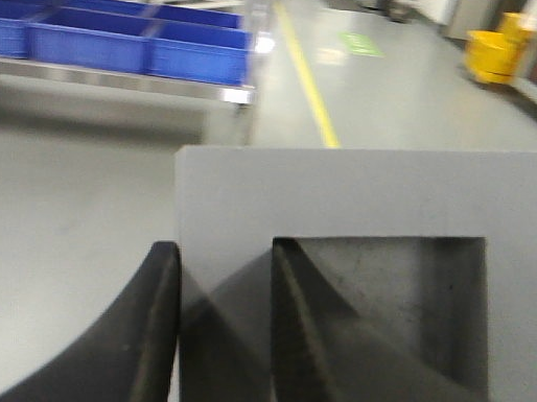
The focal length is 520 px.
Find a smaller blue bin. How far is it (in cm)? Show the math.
Pixel: (192, 52)
Edge pixels: (153, 47), (247, 59)
Size in pixels = √((247 - 153)² + (59 - 47)²) = 95 px
Actual size ≈ 38.9 cm
Distance from the camera = focal length × actual size / size in pixels = 520 × 38.9 / 95 = 212.9 cm
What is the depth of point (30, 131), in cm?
240.3
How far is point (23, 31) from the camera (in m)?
2.08
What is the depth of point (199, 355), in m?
0.12
